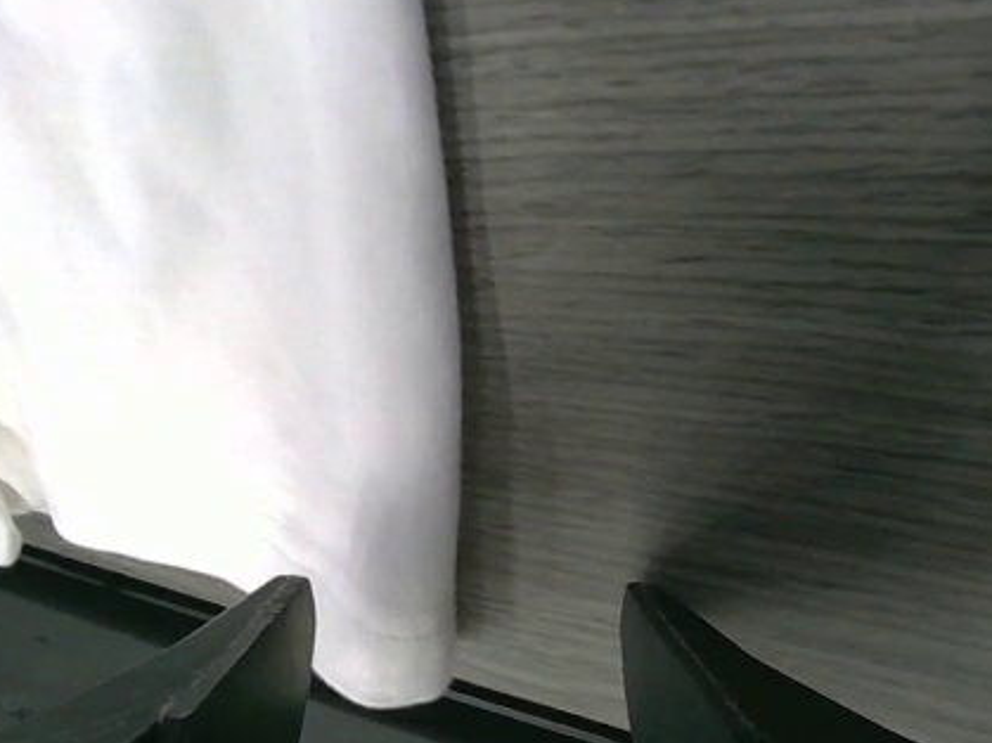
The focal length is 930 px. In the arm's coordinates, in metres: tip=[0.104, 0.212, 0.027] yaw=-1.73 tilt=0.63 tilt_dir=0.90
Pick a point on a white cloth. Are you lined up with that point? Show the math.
White cloth: at (84, 223)
Spot straight below the gripper: (513, 556)
Error right in the picture ~ -0.081 m
Error up in the picture ~ 0.048 m
Picture right, in the arm's axes = (cos(yaw), sin(yaw)) = (cos(-1.73), sin(-1.73)) = (-0.159, -0.987)
Picture up, in the arm's axes = (-sin(yaw), cos(yaw)) = (0.987, -0.159)
Move = error right * picture right + error up * picture up = -0.081 * (-0.159, -0.987) + 0.048 * (0.987, -0.159) = (0.060, 0.072) m
New position = tip + move = (0.104, 0.212) + (0.060, 0.072) = (0.164, 0.284) m
Distance to move = sqrt(0.060**2 + 0.072**2) = 0.094 m
Lined up (within 0.02 m)? 0.094 >= 0.02, so no
